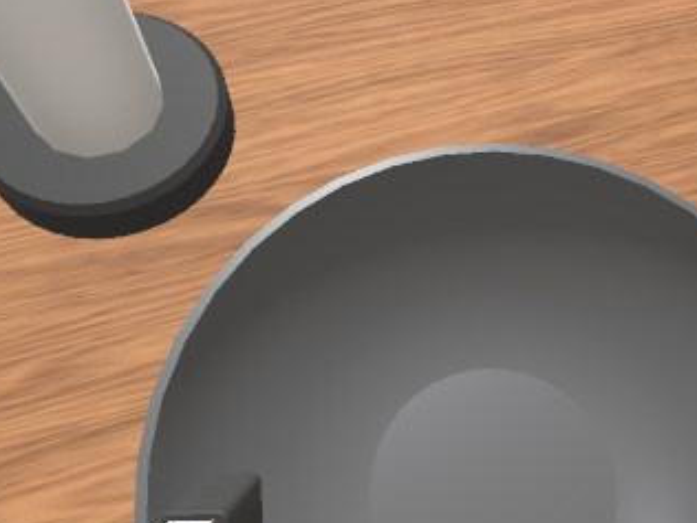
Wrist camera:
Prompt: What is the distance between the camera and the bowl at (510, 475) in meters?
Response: 0.276 m

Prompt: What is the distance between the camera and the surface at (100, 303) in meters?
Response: 0.314 m

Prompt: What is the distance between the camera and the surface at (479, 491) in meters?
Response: 0.274 m

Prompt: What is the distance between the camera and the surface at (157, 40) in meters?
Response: 0.337 m

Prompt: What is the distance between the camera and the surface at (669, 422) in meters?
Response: 0.273 m

